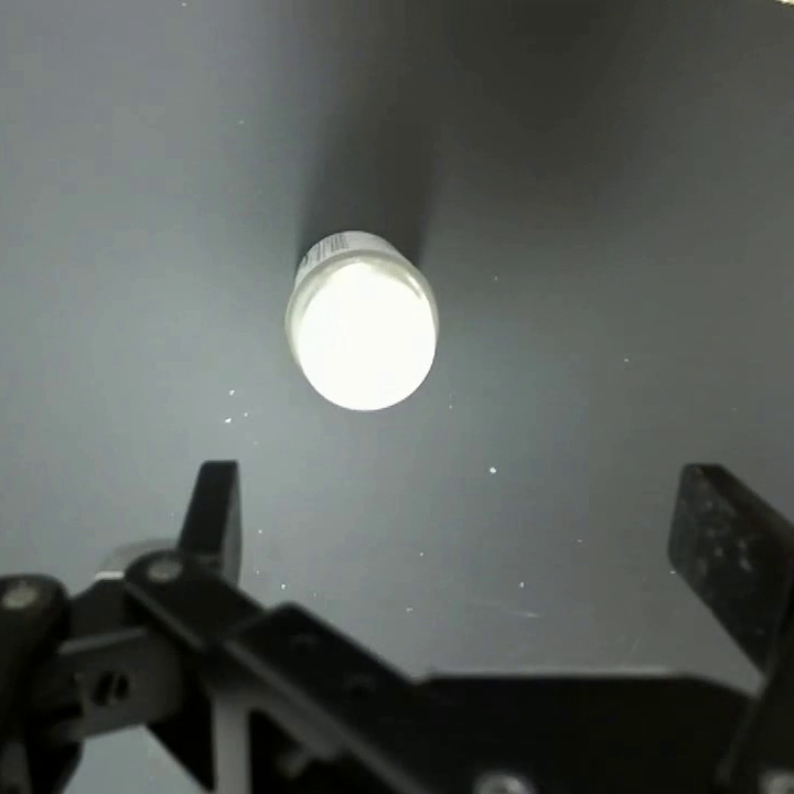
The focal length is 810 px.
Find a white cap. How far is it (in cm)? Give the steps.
Pixel: (363, 312)
Edges: (287, 321), (437, 321)
Size in the image = 437 - 287 = 150 px
Physical size: about 4.5 cm
Depth = focal length * physical size / size in the image = 810 * 4.5 / 150 = 24.3 cm
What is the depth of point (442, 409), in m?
0.362
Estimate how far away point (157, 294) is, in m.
0.347
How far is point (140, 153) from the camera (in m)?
0.330
